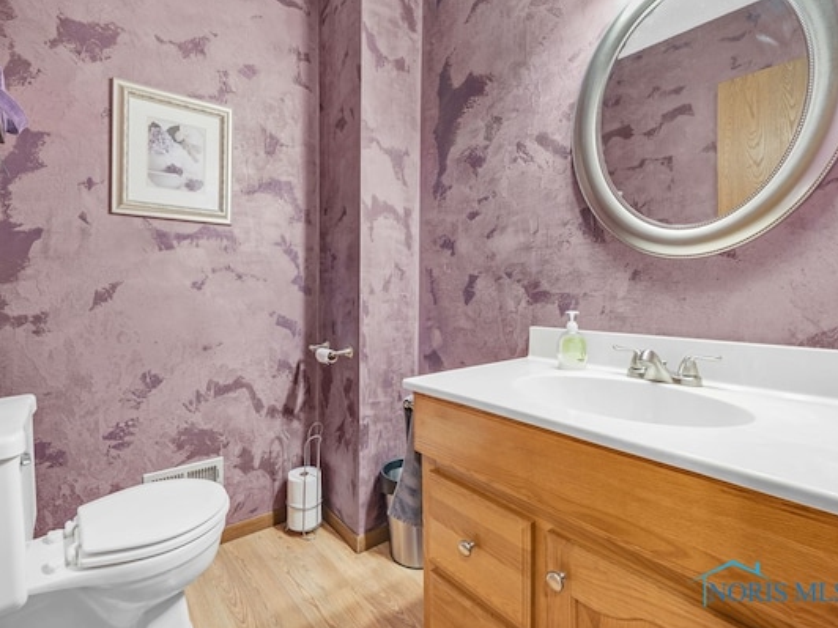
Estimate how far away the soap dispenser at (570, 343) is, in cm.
118.0
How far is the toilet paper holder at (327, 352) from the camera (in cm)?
175.5
